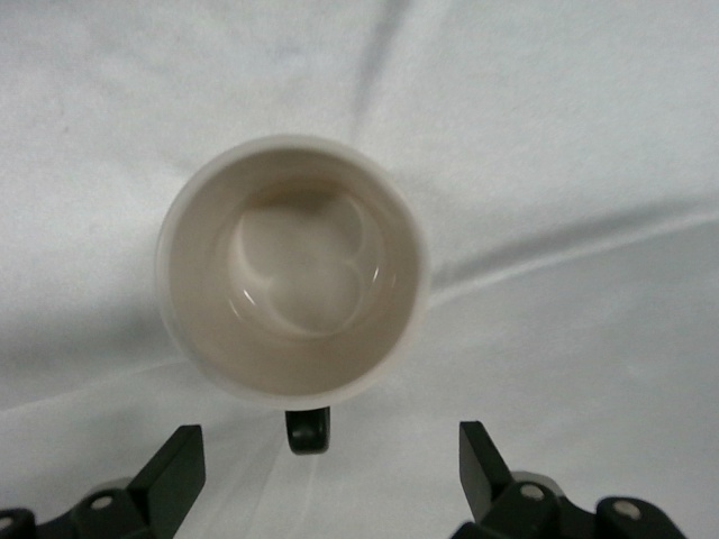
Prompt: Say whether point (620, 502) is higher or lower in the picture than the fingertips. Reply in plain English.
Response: In the picture, point (620, 502) appears lower than the fingertips.

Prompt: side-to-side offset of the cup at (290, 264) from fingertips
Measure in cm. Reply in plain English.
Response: Approximately 2.6 centimeters left.

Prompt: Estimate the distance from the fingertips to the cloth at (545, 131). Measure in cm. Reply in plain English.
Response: Roughly 19.0 centimeters.

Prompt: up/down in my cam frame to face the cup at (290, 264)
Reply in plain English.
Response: Up, in its own frame.

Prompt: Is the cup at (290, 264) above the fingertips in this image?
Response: Yes.

